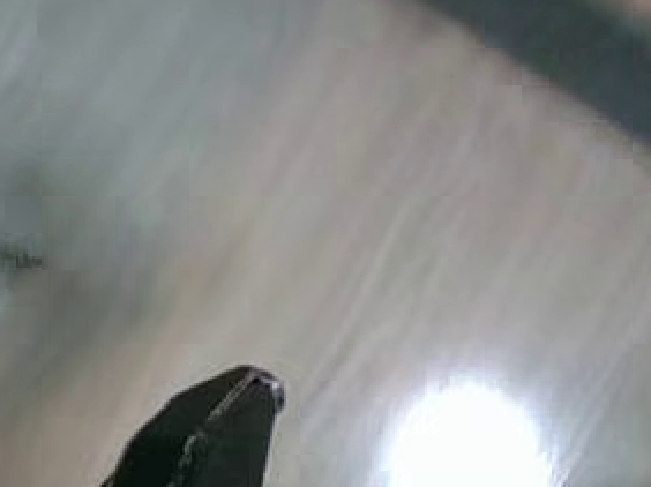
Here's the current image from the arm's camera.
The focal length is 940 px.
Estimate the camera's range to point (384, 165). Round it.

25 inches

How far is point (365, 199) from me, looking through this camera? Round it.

25 inches

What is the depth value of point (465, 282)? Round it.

25 inches

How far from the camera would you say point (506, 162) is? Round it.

25 inches

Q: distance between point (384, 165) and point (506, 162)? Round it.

3 inches

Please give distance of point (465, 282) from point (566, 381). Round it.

4 inches

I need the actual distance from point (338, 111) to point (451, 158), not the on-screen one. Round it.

3 inches

